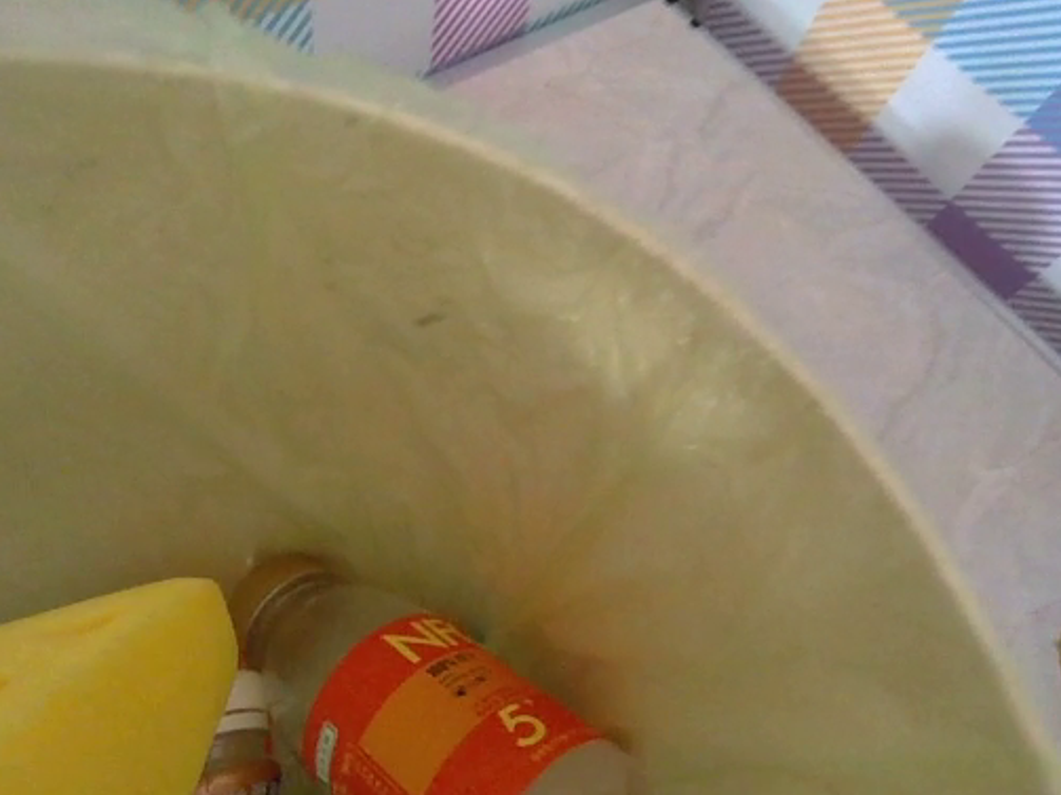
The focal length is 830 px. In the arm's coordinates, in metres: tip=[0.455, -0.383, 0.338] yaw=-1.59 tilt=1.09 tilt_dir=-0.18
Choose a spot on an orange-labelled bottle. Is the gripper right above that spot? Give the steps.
Orange-labelled bottle: pixel (431, 728)
Going straight down, the gripper lands at: (472, 769)
Offset right in the image ≈ -0.011 m
Offset up in the image ≈ 0.010 m
Image right, in the arm's axes = (cos(yaw), sin(yaw)) = (cos(-1.59), sin(-1.59)) = (-0.019, -1.000)
Image up, in the arm's axes = (-sin(yaw), cos(yaw)) = (1.000, -0.019)
Move = offset right × image right + offset up × image up = -0.011 × (-0.019, -1.000) + 0.010 × (1.000, -0.019) = (0.010, 0.011) m
New position = tip + move = (0.455, -0.383) + (0.010, 0.011) = (0.465, -0.372) m
Length of the move = √(0.010² + 0.011²) = 0.015 m
Lined up (within 0.02 m)? 0.015 < 0.02, so yes
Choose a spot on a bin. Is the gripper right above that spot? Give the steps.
Bin: pixel (507, 372)
Going straight down, the gripper lands at: (472, 769)
Offset right in the image ≈ -0.012 m (measured parallel to the ground, though from here the point appears right of the landing spot)
Offset up in the image ≈ 0.063 m
Image right, in the arm's axes = (cos(yaw), sin(yaw)) = (cos(-1.59), sin(-1.59)) = (-0.019, -1.000)
Image up, in the arm's axes = (-sin(yaw), cos(yaw)) = (1.000, -0.019)
Move = offset right × image right + offset up × image up = -0.012 × (-0.019, -1.000) + 0.063 × (1.000, -0.019) = (0.063, 0.011) m
New position = tip + move = (0.455, -0.383) + (0.063, 0.011) = (0.518, -0.372) m
Length of the move = √(0.063² + 0.011²) = 0.064 m
Lined up (within 0.02 m)? 0.064 ≥ 0.02, so no
